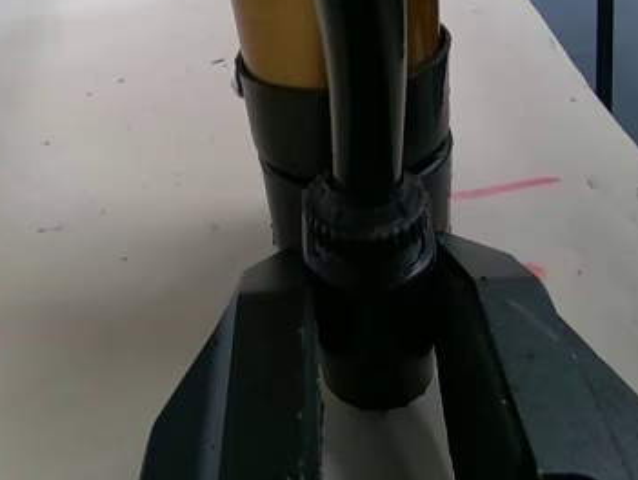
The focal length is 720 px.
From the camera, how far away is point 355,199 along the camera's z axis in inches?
3.09

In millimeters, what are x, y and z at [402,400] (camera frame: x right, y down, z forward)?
(11, 21, 97)

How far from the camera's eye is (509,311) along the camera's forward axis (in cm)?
7.5

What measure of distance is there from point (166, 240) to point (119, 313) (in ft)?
0.053

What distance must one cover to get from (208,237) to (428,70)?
0.171ft

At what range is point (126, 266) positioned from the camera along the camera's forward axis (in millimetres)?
119

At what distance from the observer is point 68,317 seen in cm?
11.2

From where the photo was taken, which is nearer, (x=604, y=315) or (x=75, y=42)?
(x=604, y=315)

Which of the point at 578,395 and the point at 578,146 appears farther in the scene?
the point at 578,146

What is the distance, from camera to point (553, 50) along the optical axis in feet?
0.515

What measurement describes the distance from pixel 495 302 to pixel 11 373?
7.2cm

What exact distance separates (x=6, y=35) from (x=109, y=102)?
1.91 inches

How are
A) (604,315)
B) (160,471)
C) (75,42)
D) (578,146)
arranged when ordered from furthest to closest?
(75,42) > (578,146) > (604,315) > (160,471)

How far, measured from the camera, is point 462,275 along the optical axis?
82 millimetres

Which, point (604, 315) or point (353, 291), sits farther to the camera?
point (604, 315)

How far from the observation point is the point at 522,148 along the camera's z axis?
13.4 centimetres

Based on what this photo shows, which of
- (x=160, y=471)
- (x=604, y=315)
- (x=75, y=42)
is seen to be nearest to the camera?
(x=160, y=471)

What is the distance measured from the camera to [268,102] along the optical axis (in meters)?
0.089

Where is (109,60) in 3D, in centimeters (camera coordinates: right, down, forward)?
(-4.9, -4.2, 16.5)

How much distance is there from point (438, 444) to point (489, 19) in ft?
0.353

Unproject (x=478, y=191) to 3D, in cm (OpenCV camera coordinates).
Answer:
(2.8, -0.9, 12.6)

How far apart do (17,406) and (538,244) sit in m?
0.084

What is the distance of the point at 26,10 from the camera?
7.33 inches
